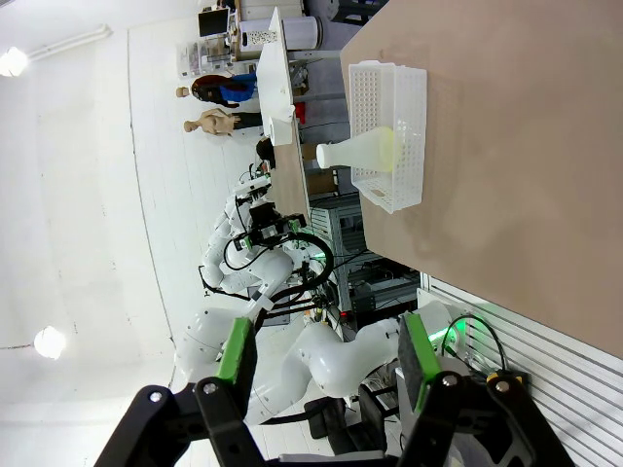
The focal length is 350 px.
- Tell me how far into the scene point <452, 148> sits, measured from the camera. Measure in feet.
- about 1.8 ft
- ok so point <507, 296> and point <392, 239>, which one is further away from the camera in this shot
- point <392, 239>
- From the camera, how far is point <146, 95> in feet?
- about 12.8 ft
- Tell me the distance from the camera to point <219, 86>. Measure in feet.
- about 12.1 ft
